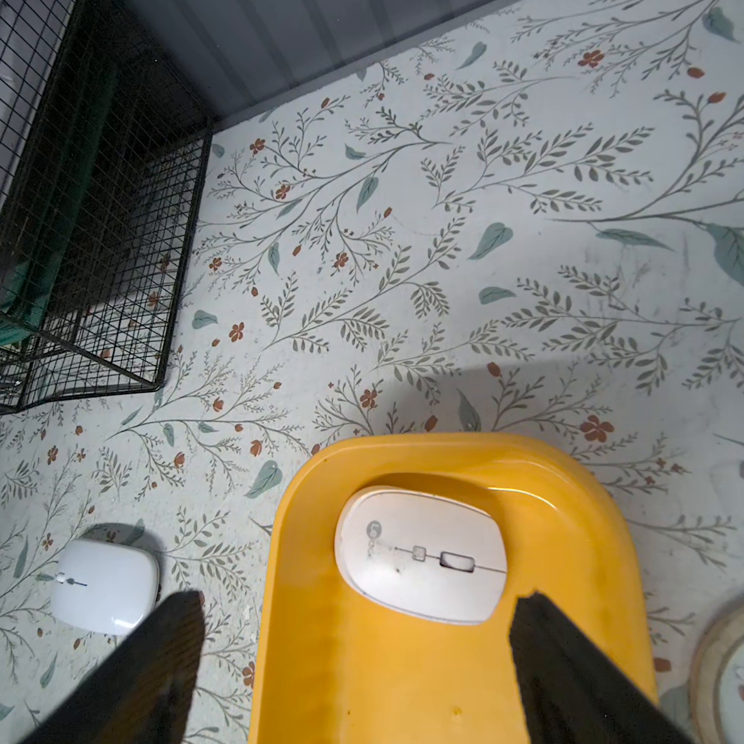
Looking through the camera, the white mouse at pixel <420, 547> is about 0.225 m away.
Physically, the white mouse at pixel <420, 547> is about 0.092 m in length.
